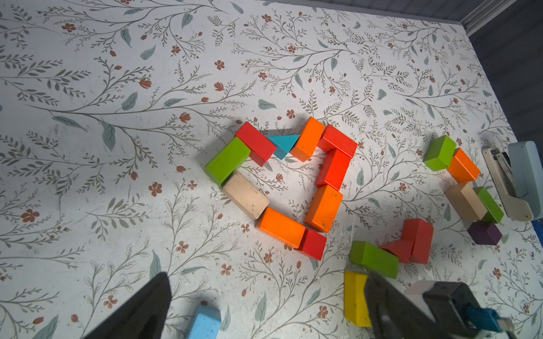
(1) Is point (451, 114) nearer the camera than point (246, 194), or is it the reverse?
Solution: point (246, 194)
(2) Estimate the camera's range to point (421, 80).
Solution: 47.3 centimetres
(3) Depth-wise, point (417, 53) or point (46, 146): which comes first?
Solution: point (46, 146)
(4) how far point (246, 194) from point (417, 53)
Solution: 54.3 centimetres
(5) Please tell me the depth of point (62, 234) as seen from the camera.
Solution: 22.0 centimetres
(6) What's the distance to point (323, 226) from the camera position?
Solution: 28.1 centimetres
(7) how far between point (323, 226) and point (451, 114)
Solution: 43.8 centimetres
